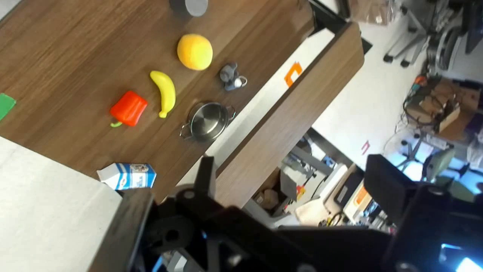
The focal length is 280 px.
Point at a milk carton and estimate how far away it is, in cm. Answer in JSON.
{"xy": [136, 176], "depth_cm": 56.4}
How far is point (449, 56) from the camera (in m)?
2.507
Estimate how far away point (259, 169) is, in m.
0.611
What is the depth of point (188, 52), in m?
0.510
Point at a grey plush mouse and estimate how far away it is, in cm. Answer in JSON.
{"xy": [229, 76], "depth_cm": 60.4}
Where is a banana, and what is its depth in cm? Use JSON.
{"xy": [165, 92], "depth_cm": 52.5}
